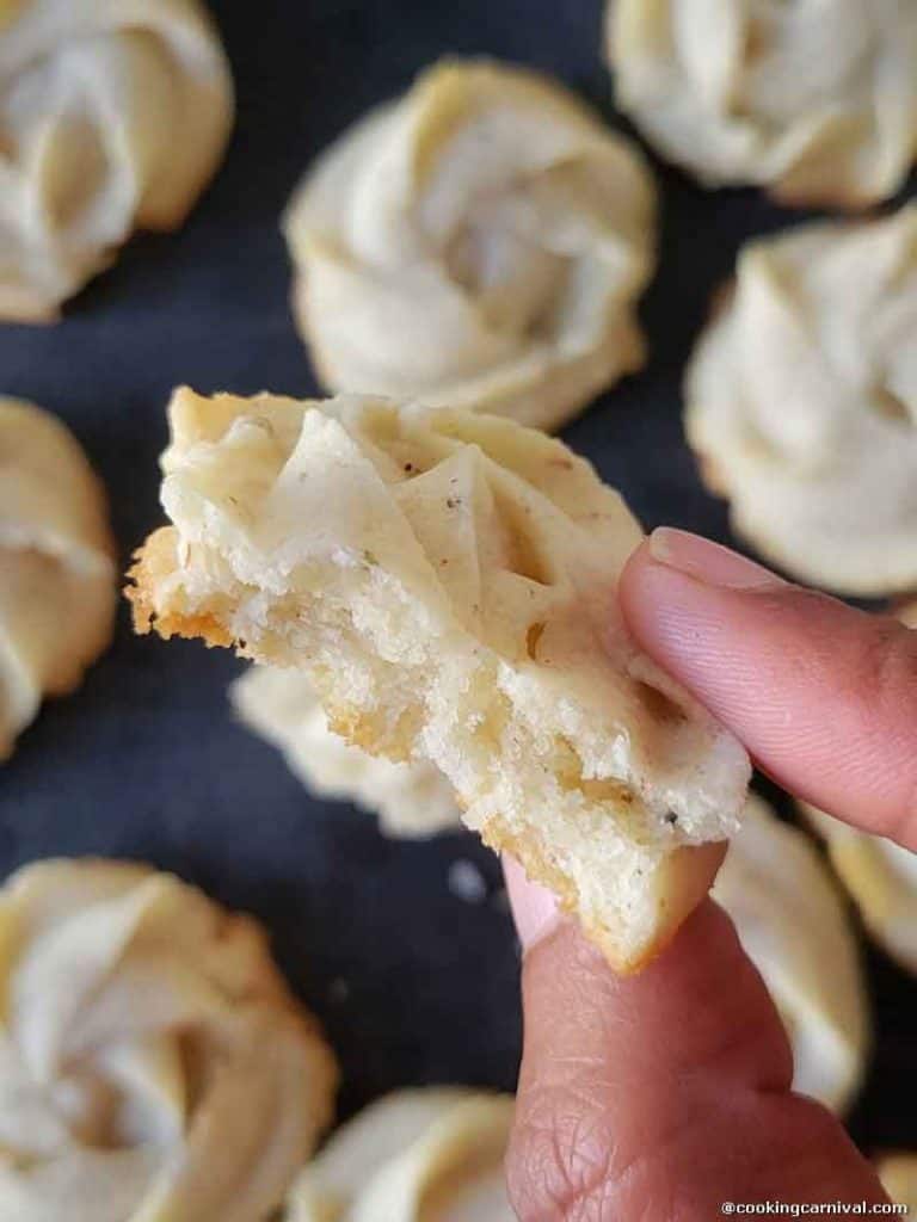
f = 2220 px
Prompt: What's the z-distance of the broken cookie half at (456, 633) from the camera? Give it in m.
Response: 0.153

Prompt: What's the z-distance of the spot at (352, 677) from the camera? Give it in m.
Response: 0.160

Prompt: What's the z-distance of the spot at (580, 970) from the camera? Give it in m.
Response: 0.180

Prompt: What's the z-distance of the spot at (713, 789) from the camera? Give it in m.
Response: 0.159

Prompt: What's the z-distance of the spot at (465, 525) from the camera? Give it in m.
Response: 0.156

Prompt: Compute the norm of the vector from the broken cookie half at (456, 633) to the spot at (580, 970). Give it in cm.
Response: 4.0

